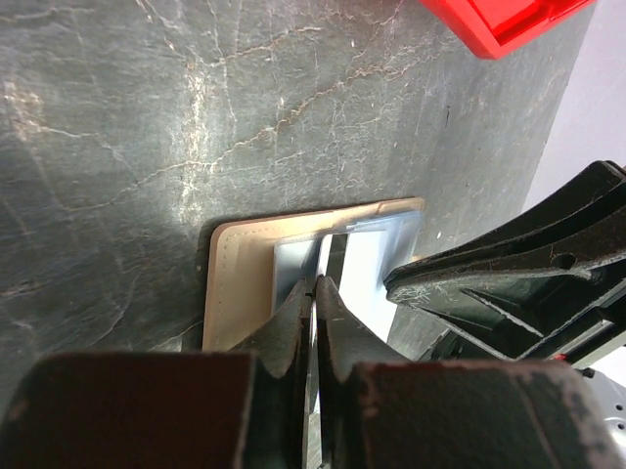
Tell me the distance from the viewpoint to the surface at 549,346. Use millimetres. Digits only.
192
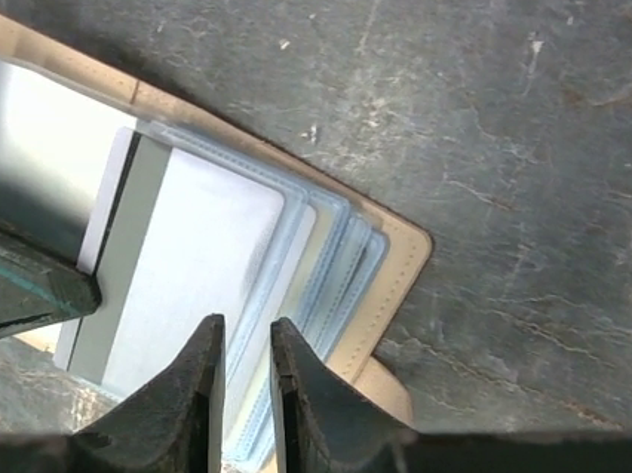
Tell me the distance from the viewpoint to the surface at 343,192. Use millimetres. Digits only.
168
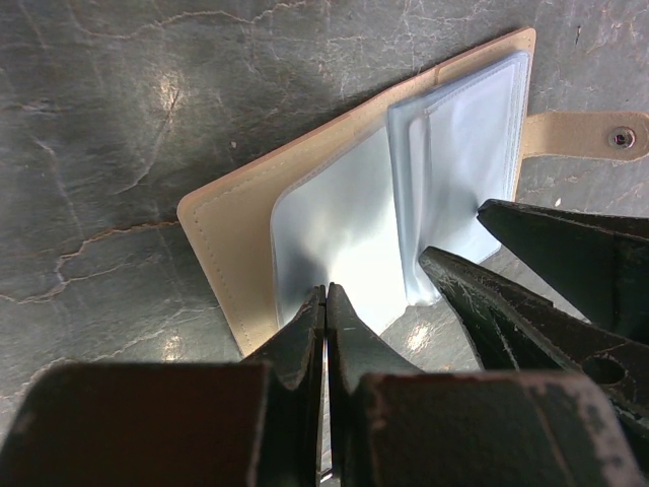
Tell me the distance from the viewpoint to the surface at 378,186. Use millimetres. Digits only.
143
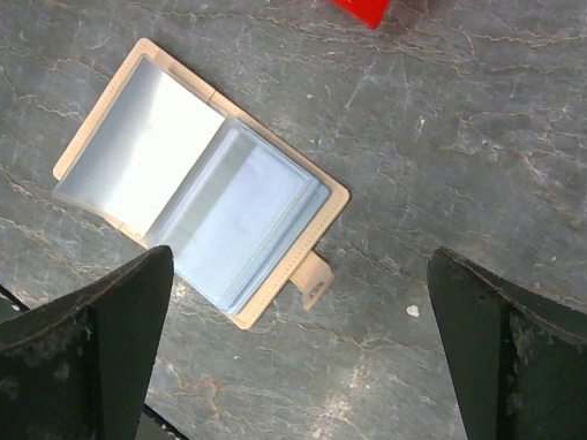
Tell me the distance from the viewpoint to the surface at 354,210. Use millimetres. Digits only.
258
